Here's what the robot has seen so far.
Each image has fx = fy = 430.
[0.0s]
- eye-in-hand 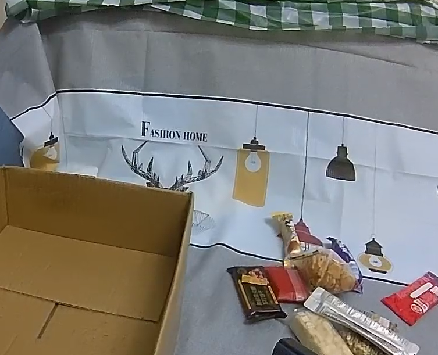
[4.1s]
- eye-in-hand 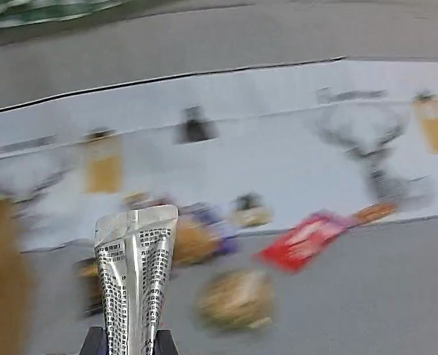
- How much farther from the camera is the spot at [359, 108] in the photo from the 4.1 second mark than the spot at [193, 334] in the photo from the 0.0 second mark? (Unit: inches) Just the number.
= 9
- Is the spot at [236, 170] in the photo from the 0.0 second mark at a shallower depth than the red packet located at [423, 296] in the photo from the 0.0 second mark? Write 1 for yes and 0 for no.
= 0
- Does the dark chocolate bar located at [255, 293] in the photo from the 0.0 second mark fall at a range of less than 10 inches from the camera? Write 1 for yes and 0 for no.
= 0
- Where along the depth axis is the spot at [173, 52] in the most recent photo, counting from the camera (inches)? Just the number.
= 29
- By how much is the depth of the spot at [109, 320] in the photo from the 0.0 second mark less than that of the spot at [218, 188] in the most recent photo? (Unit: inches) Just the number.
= 9
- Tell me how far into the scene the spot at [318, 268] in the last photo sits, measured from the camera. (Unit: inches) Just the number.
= 21
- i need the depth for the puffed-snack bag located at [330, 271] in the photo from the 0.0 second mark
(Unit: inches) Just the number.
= 23
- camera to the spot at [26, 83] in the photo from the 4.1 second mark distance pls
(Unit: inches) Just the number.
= 28
